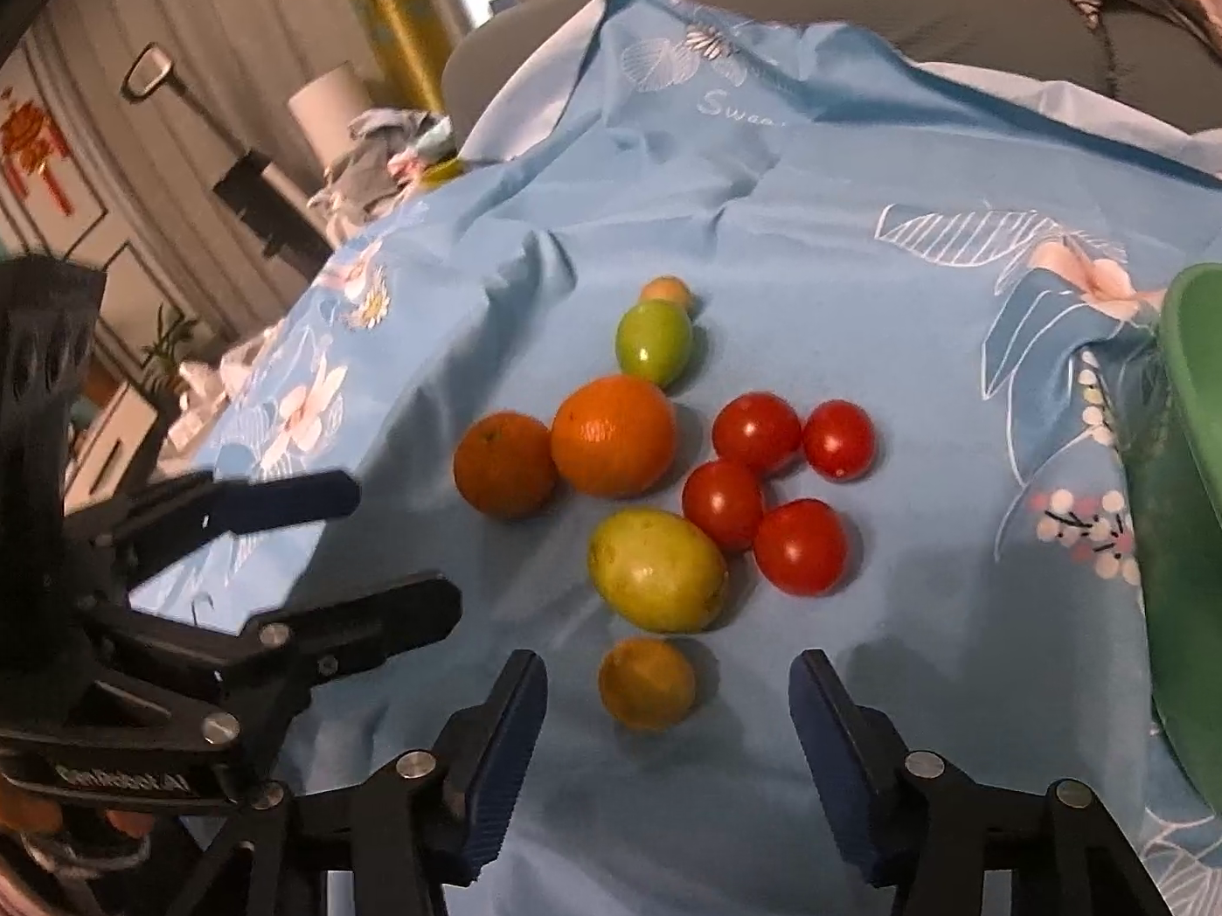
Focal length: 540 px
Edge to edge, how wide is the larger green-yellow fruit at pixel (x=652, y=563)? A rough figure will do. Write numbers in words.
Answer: Four centimetres.
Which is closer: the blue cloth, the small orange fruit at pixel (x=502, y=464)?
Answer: The small orange fruit.
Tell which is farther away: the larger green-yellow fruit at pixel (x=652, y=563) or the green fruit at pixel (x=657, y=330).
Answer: The green fruit.
